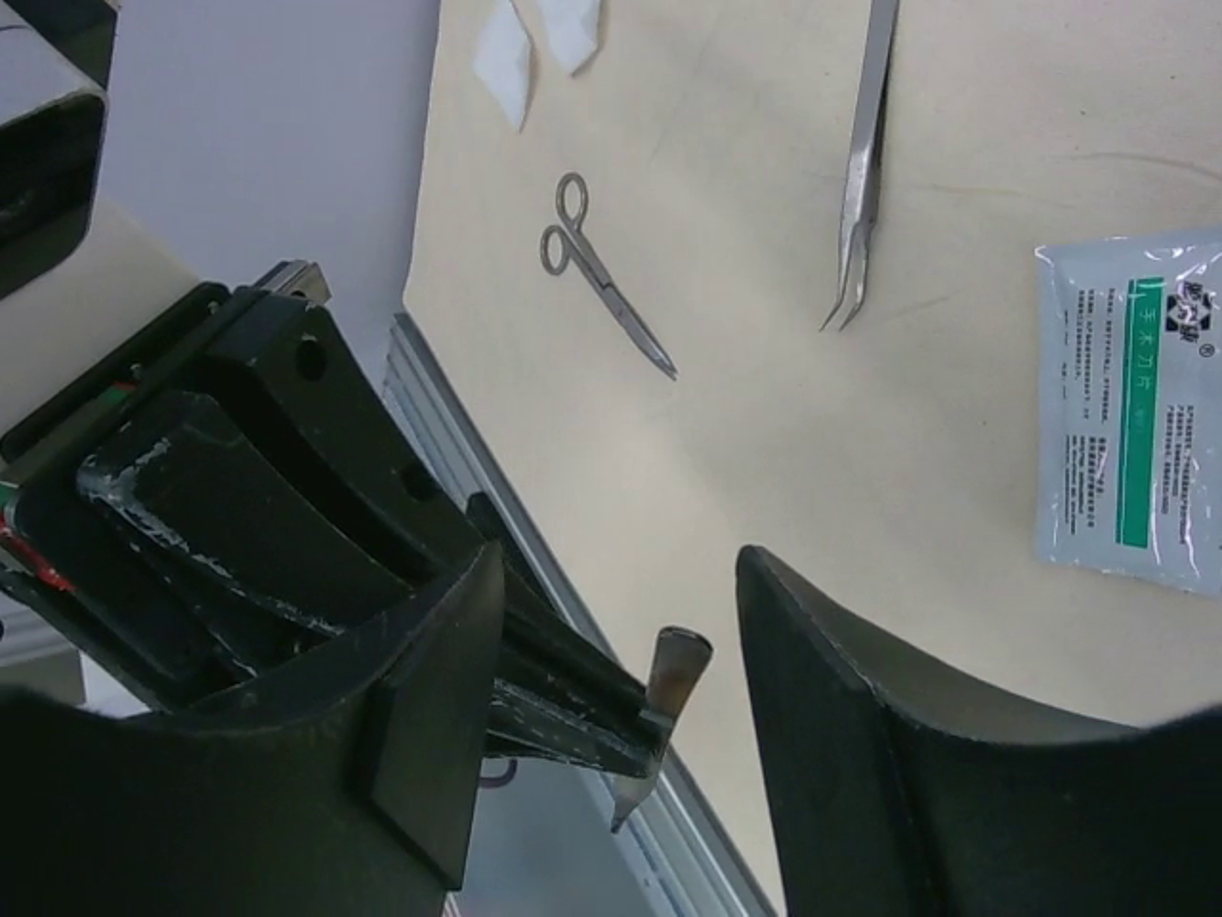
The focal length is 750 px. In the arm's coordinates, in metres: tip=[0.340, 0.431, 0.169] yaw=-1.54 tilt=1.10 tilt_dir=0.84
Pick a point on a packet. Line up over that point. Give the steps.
Packet: at (1131, 323)
Where the gripper would land: (1007, 469)
Gap right in the image ≈ 0.031 m
Gap up in the image ≈ 0.046 m
Image right, in the arm's axes = (cos(yaw), sin(yaw)) = (cos(-1.54), sin(-1.54)) = (0.031, -1.000)
Image up, in the arm's axes = (-sin(yaw), cos(yaw)) = (1.000, 0.031)
Move = gap right × image right + gap up × image up = 0.031 × (0.031, -1.000) + 0.046 × (1.000, 0.031) = (0.047, -0.030) m
New position = tip + move = (0.340, 0.431) + (0.047, -0.030) = (0.387, 0.401) m
Distance to move = √(0.047² + (-0.030)²) = 0.056 m
Lined up before the move (within 0.02 m)? 0.056 ≥ 0.02, so no
